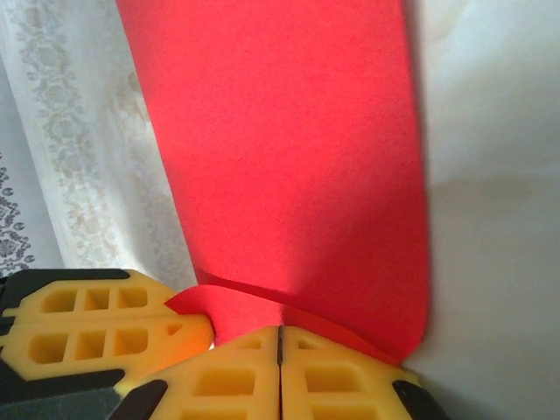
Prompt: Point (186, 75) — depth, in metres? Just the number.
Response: 0.097

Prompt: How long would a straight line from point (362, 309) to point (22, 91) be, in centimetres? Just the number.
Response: 50.1

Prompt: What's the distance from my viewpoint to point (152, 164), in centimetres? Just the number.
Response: 14.3

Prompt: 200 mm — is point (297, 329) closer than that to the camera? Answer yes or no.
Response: yes

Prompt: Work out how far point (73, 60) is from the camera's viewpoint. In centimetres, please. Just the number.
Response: 19.9

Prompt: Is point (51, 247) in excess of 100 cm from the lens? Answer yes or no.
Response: no

